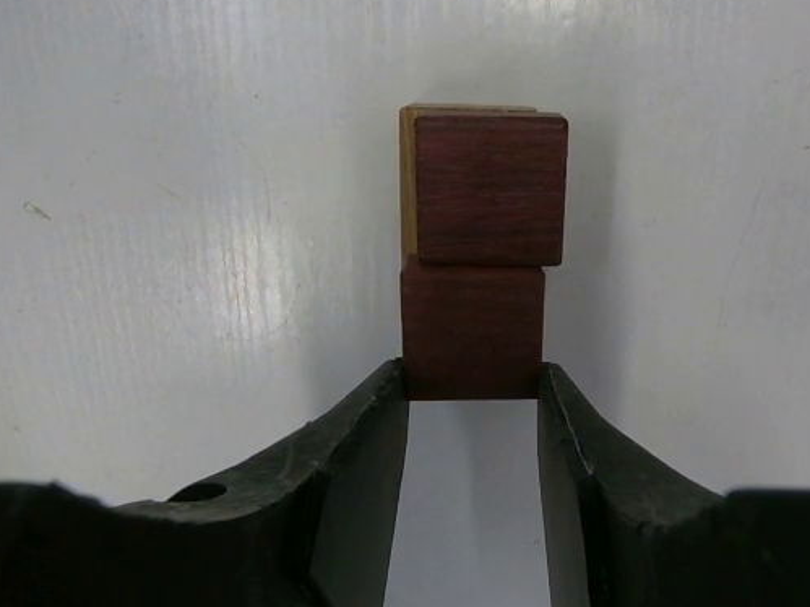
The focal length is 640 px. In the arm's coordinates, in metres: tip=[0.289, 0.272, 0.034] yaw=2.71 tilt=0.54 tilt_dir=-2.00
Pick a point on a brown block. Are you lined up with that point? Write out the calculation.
Brown block: pixel (473, 320)
Where the gripper would land: (471, 377)
Offset right in the image ≈ 0.001 m
Offset up in the image ≈ 0.018 m
Image right, in the arm's axes = (cos(yaw), sin(yaw)) = (cos(2.71), sin(2.71)) = (-0.908, 0.418)
Image up, in the arm's axes = (-sin(yaw), cos(yaw)) = (-0.418, -0.908)
Move = offset right * image right + offset up * image up = 0.001 * (-0.908, 0.418) + 0.018 * (-0.418, -0.908) = (-0.008, -0.016) m
Target = tip + move = (0.289, 0.272) + (-0.008, -0.016) = (0.281, 0.256) m
Distance to move = sqrt((-0.008)^2 + (-0.016)^2) = 0.018 m
Lined up (within 0.02 m)? 0.018 < 0.02, so yes
